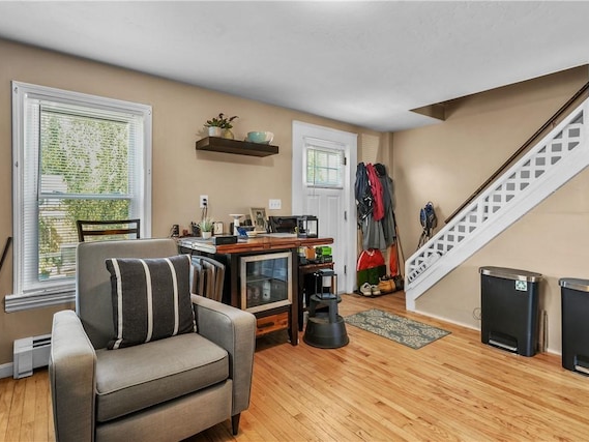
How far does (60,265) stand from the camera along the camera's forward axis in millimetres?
2599

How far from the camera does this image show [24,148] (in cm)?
241

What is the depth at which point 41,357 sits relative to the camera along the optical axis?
245cm

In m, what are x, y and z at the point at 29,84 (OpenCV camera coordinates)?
(-1.92, -0.99, 2.42)

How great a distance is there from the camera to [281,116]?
391 cm

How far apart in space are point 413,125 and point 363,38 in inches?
104

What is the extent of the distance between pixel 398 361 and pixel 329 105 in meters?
2.73

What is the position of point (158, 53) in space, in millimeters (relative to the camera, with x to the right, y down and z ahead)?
(-1033, -1276, 2551)

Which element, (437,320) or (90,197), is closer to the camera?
(90,197)

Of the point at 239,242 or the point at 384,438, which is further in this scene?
the point at 239,242

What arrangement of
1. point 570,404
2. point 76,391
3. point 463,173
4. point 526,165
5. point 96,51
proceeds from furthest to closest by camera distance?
point 463,173, point 526,165, point 96,51, point 570,404, point 76,391

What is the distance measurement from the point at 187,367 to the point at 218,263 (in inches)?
44.4

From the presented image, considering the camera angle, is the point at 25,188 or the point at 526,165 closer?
the point at 25,188

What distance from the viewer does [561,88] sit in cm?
348

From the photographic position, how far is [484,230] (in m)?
3.35

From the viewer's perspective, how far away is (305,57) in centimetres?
265

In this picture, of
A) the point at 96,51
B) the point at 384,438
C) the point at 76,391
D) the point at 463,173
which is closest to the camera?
the point at 76,391

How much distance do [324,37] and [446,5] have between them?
2.54 ft

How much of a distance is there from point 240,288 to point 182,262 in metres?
0.72

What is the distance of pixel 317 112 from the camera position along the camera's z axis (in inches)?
162

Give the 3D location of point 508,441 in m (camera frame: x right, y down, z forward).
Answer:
(1.11, 1.14, 1.75)

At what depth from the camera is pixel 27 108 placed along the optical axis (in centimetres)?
242

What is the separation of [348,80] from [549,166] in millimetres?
1921
